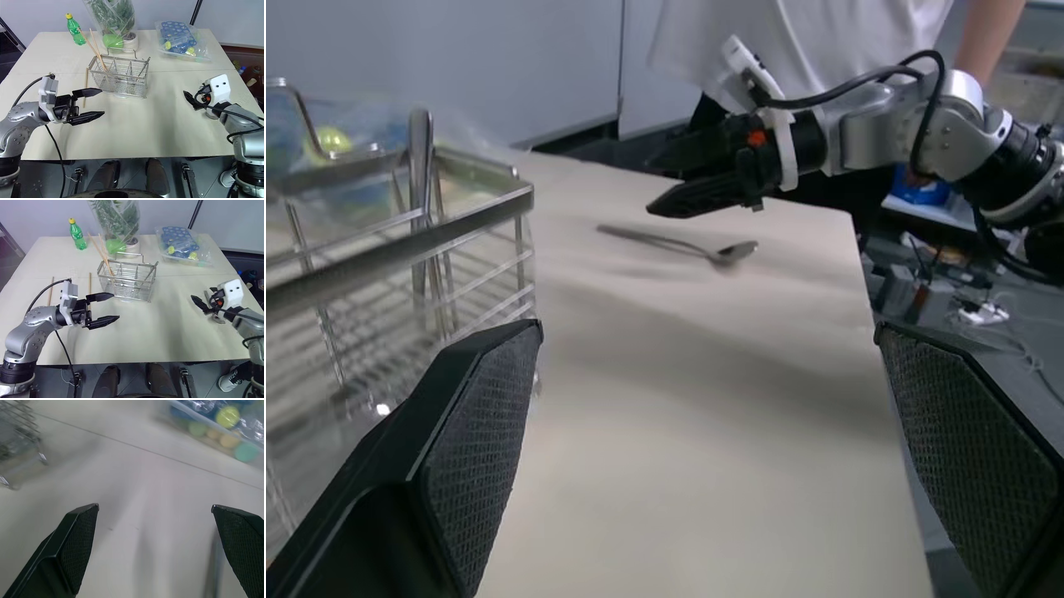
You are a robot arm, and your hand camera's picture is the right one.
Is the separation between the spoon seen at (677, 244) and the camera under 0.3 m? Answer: No
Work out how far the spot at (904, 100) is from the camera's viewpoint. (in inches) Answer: 13.3 in
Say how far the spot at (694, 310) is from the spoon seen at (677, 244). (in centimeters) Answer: 13.1 cm
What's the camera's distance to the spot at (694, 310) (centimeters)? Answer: 41.4 cm
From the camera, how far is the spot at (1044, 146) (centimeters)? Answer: 33.1 cm
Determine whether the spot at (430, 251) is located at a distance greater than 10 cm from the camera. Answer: Yes
